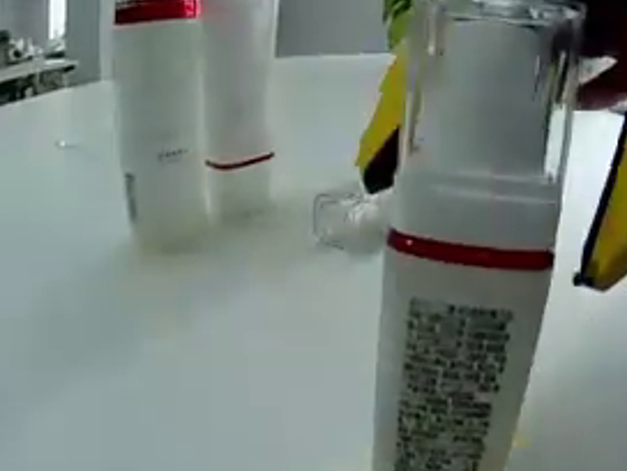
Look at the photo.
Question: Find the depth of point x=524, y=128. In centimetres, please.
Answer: Roughly 6.4 centimetres

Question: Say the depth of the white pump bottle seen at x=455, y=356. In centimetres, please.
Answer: Roughly 7.6 centimetres

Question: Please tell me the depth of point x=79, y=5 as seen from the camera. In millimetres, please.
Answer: Roughly 2339 millimetres

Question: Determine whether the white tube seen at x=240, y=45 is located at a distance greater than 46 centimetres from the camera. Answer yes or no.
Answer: No

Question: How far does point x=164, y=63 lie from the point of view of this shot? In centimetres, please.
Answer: Roughly 21.2 centimetres

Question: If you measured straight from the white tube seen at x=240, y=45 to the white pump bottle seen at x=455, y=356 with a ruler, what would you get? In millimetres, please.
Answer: Roughly 222 millimetres

